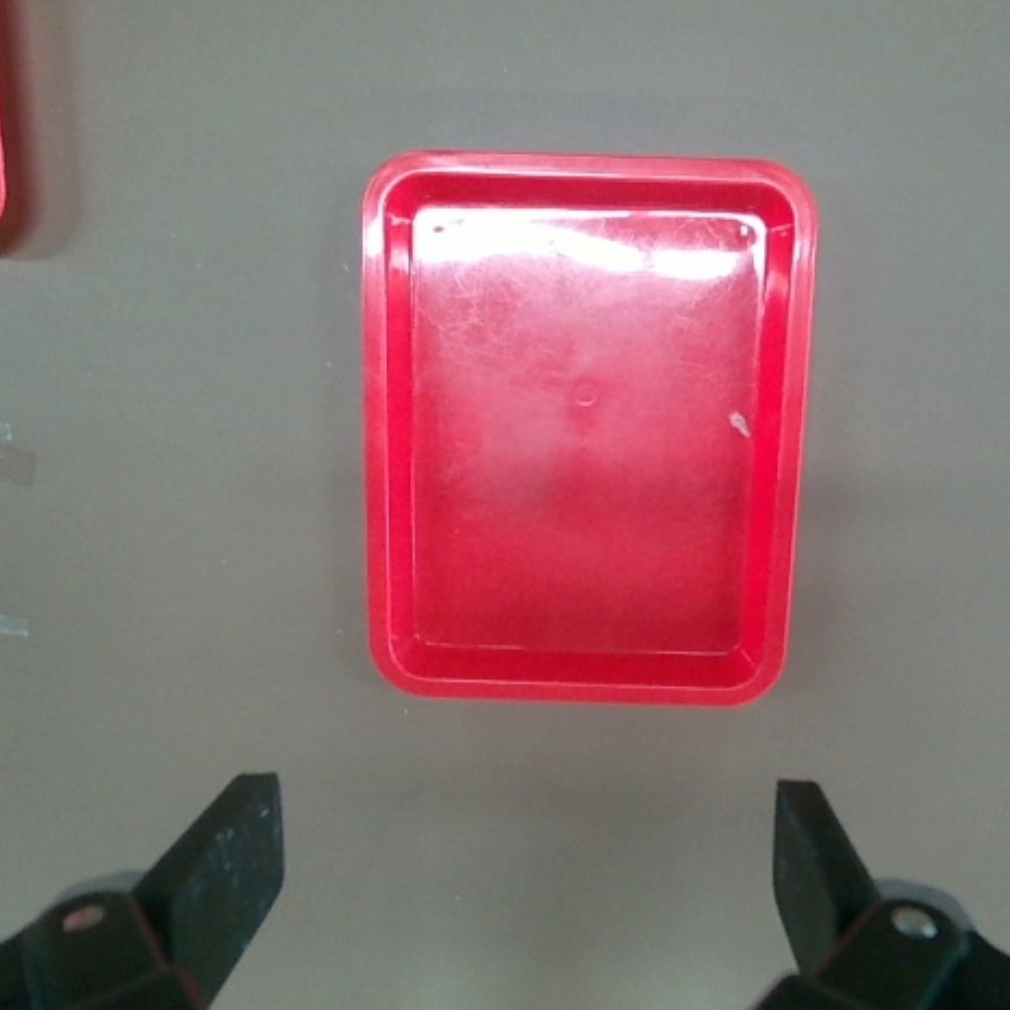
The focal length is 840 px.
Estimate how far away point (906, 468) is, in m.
0.54
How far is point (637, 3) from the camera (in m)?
0.49
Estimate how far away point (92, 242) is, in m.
0.52
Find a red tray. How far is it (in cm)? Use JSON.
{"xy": [387, 402], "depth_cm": 50.6}
